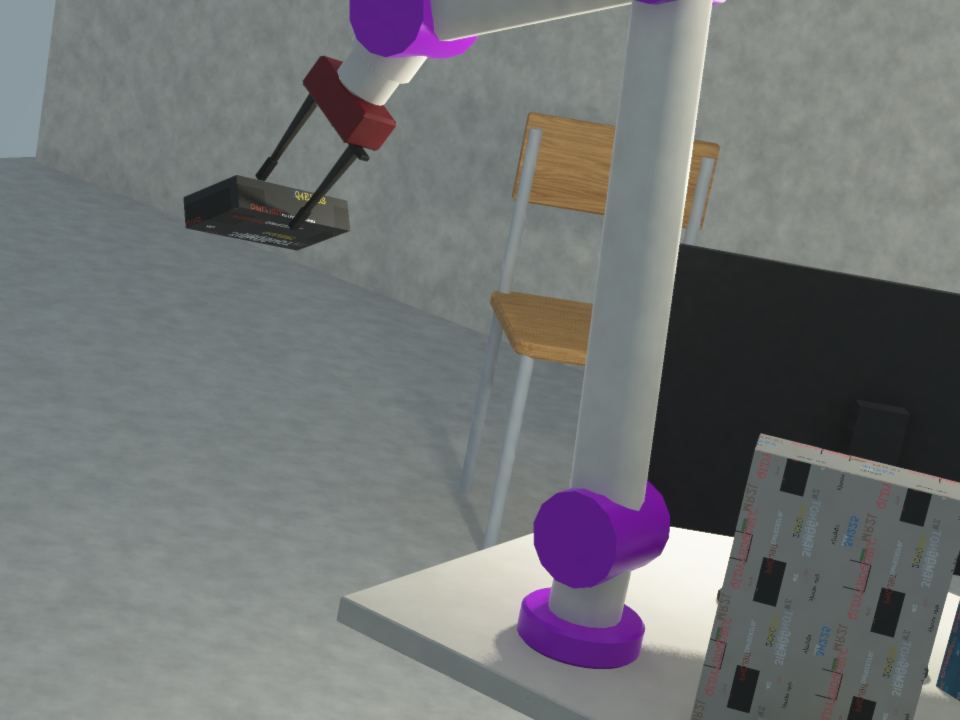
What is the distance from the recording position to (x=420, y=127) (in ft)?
18.575

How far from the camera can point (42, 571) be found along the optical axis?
11.278 feet

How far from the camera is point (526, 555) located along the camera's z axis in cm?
224.0

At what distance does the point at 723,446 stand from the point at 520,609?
291 mm

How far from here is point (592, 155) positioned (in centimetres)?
408.9

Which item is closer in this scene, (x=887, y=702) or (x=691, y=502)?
(x=887, y=702)

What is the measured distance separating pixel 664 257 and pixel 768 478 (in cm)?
25.1

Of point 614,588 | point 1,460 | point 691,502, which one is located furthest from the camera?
point 1,460

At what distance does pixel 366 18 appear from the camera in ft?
6.731

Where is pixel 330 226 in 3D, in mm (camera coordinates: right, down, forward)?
(-171, -153, 2210)

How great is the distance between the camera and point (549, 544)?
1966 mm

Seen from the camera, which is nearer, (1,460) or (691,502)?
(691,502)

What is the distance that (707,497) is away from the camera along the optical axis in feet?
6.948

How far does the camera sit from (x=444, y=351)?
5.339 m

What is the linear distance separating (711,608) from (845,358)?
0.332 m

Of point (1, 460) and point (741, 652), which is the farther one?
point (1, 460)

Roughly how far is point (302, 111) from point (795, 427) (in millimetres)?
652

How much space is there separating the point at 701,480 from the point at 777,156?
9.778 feet

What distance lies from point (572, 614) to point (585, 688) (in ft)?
0.295

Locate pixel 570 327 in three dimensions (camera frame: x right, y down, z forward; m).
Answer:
(0.186, -0.067, 3.961)

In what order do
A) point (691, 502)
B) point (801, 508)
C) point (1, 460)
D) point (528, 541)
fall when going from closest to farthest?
point (801, 508) < point (691, 502) < point (528, 541) < point (1, 460)

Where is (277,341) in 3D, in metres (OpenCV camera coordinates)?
(-0.538, -0.049, 5.123)

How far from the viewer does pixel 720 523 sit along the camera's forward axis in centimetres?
212.7
